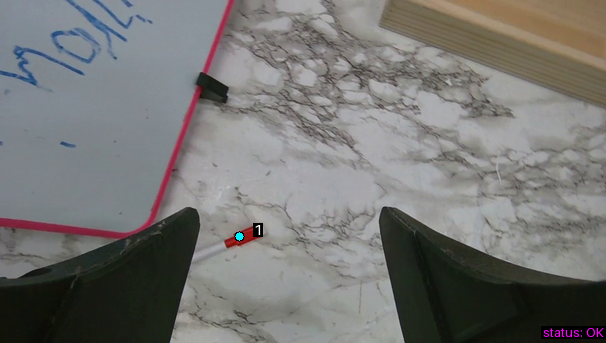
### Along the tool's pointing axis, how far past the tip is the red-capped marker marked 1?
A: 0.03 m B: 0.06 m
B: 0.06 m

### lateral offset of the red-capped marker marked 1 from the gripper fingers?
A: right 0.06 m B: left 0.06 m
B: left 0.06 m

